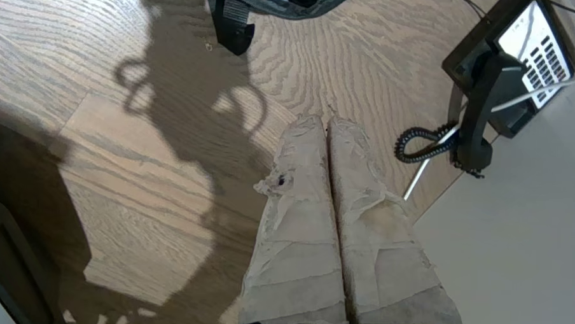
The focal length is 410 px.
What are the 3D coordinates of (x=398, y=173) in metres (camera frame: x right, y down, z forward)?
(0.197, 0.020, 0.728)

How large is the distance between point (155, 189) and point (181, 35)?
0.23 meters

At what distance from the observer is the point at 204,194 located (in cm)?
63.5

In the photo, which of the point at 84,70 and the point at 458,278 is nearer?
the point at 84,70

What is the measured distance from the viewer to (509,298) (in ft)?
1.99

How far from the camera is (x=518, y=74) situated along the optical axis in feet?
1.90

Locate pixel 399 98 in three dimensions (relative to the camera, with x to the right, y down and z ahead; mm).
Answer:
(179, -101, 653)

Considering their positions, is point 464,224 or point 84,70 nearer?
point 84,70

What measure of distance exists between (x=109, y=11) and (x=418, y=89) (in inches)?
18.05

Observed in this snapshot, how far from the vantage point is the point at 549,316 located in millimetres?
557

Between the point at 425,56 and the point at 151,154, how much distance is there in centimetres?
43.6

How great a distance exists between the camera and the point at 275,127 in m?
0.61

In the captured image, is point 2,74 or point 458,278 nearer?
point 2,74

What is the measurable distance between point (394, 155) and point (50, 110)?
1.712 feet

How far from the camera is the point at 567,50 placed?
2.145 feet

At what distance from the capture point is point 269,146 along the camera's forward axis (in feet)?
2.06

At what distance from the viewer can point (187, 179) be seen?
2.014 feet

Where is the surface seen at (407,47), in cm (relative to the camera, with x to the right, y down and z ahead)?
(18.1, -17.3, 61.3)

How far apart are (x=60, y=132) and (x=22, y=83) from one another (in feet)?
0.24

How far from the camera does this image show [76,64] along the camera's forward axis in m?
0.49

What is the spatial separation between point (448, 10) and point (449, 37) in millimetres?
42
